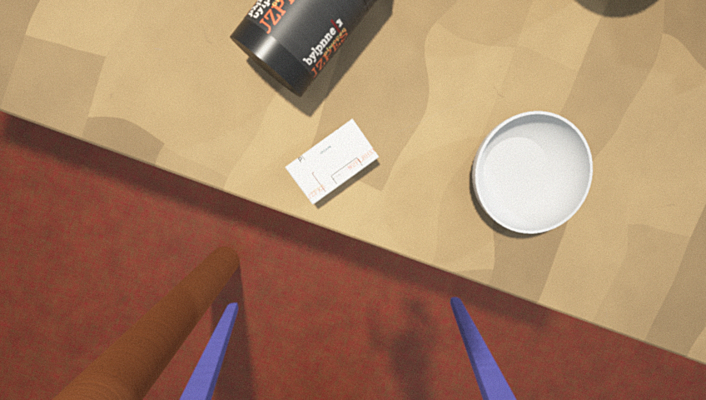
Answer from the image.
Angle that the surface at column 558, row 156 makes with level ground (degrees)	44°
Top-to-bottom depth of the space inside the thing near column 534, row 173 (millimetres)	28 mm
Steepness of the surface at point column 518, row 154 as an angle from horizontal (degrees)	0°
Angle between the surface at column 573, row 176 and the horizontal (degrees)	62°
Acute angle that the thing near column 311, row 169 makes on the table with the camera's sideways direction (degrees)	35°
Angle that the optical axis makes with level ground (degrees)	82°
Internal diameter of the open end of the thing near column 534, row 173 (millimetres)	89 mm
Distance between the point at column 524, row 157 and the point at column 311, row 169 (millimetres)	176 mm
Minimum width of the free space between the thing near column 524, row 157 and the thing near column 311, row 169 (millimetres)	73 mm
